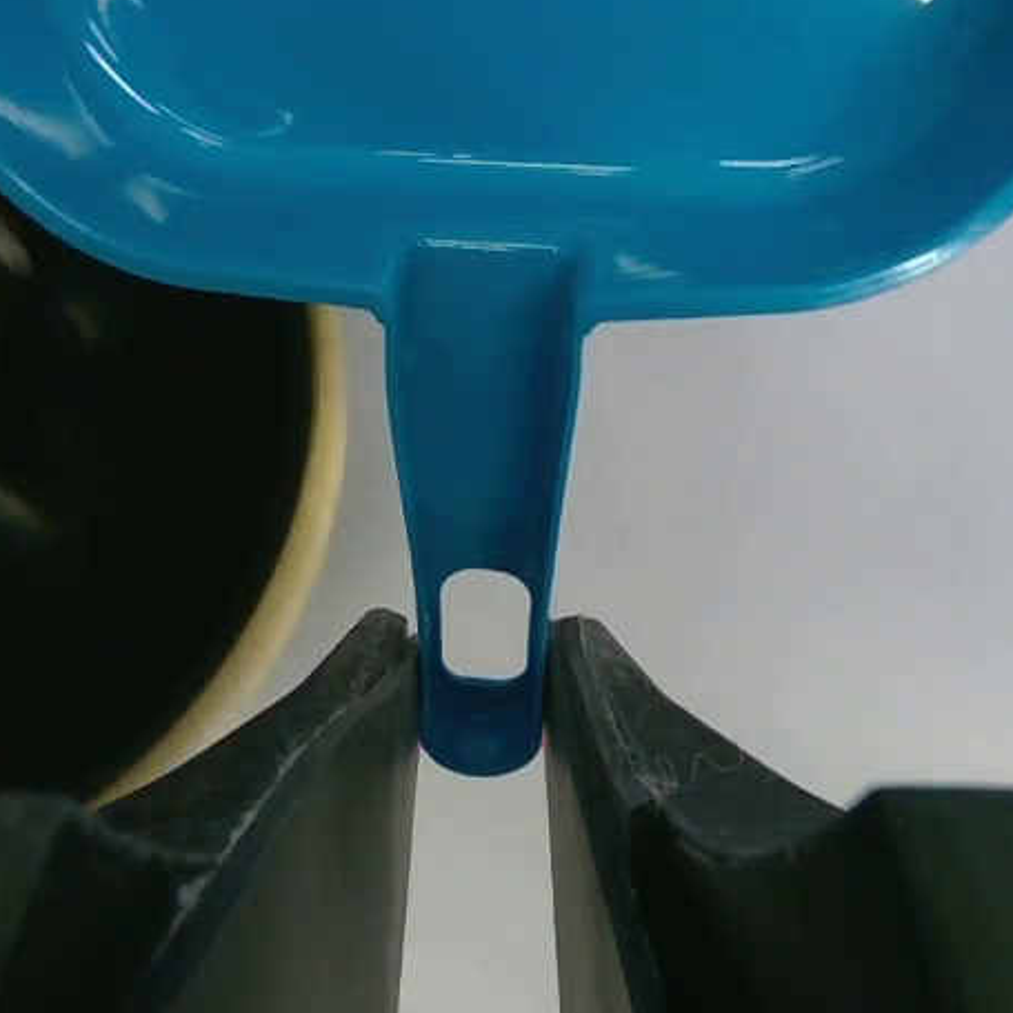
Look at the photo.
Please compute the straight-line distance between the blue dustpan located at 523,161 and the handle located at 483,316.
2.1 centimetres
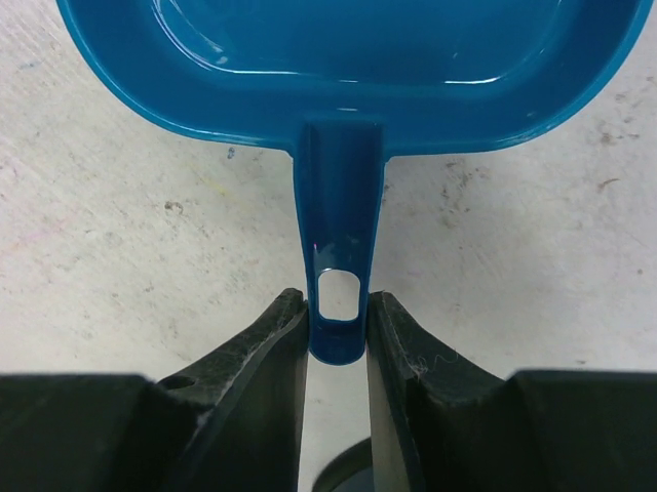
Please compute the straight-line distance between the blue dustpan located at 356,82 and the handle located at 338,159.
2.3 centimetres
